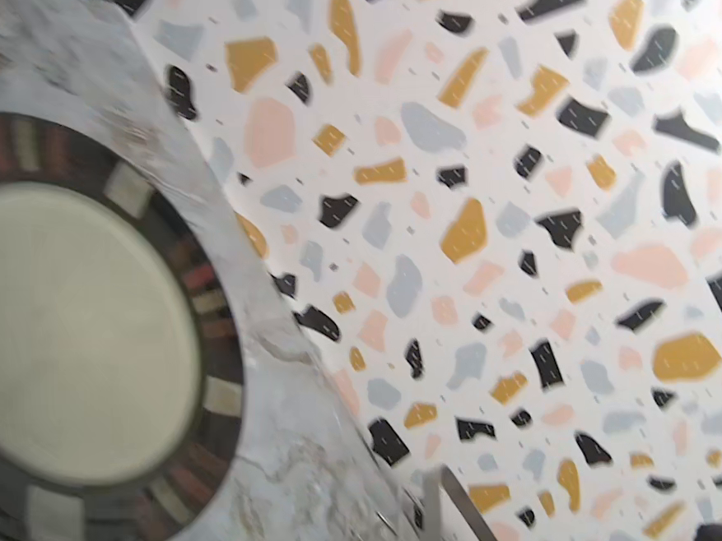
Assess if pixel (368, 320) is at a larger distance from the camera than pixel (103, 147). (yes/no)
Answer:
yes
From where this photo was taken, how far away is pixel (285, 258)?
Answer:
58.0 centimeters
Could you estimate how far pixel (44, 373) is from the camera?
Answer:
29.0 centimeters
Please identify which of pixel (398, 517) and pixel (150, 436) is nearest the camera.
Answer:
pixel (150, 436)
